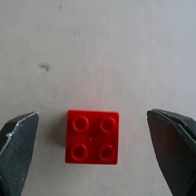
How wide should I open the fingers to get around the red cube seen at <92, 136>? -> About 3.0 centimeters
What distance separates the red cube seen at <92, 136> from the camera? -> About 9.2 centimeters
